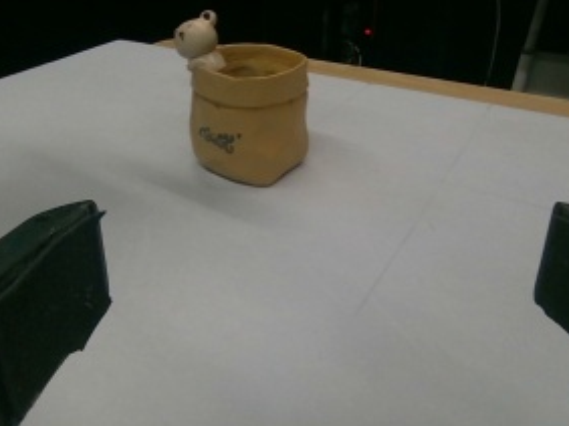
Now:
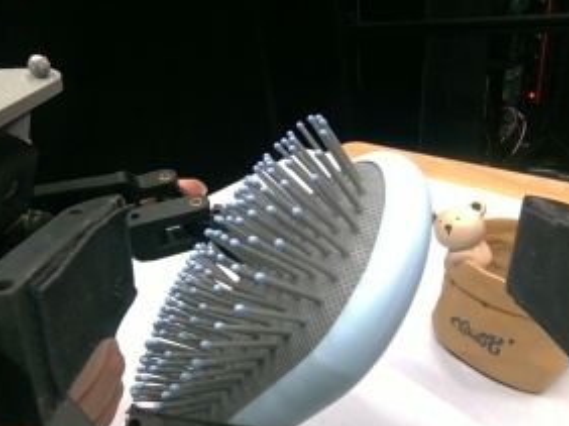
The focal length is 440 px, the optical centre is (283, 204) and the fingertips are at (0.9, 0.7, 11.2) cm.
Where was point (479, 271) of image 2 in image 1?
[210, 73]
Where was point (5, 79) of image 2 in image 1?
out of view
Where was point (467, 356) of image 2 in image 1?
[215, 164]
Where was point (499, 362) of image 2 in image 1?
[234, 161]
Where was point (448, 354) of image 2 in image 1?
[205, 169]
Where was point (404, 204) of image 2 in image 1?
out of view
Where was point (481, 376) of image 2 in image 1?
[226, 181]
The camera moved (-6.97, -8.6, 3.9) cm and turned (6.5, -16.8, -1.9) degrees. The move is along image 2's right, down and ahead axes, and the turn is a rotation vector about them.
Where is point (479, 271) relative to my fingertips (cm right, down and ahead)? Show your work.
Match in image 1: (210, 73)
Lens distortion: small
Without the rotation = (210, 73) rotated by (-6.5, 16.8, 1.9) degrees = (344, 126)
Shift in y = 126 - 271 = -145 px
Pixels from centre = 126 - 204 = -78 px
Depth = (focal length * move down - pixels from centre * move ahead) / shift = (440 * (-8.6) - (-78) * 3.9) / (-145) = (-3784 - (-304.2)) / (-145) = -3479.8 / (-145) = 24.0 cm
Right of the camera = (x - centre x) * depth / focal length = (479 - 283) * 24.0 / 440 = 10.7 cm
Down from the camera = (y - centre y) * depth / focal length = (271 - 204) * 24.0 / 440 = 3.7 cm
From the fingertips = (right, down, depth) - fingertips = (10.7, 3.7, 24.0) - (0.9, 0.7, 11.2) = (9.8, 3.0, 12.8) cm
Between the fingers? no
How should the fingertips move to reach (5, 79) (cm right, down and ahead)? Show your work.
Match in image 1: out of view, so can't triangulate
Depth ≈ 11.3 cm
Right of the camera = (x - centre x) * depth / focal length = (5 - 283) * 11.3 / 440 = -7.1 cm
Down from the camera = (y - centre y) * depth / focal length = (79 - 204) * 11.3 / 440 = -3.2 cm
From the fingertips = (right, down, depth) - fingertips = (-7.1, -3.2, 11.3) - (0.9, 0.7, 11.2) = (-8.0, -3.9, 0.1) cm
Between the fingers? no
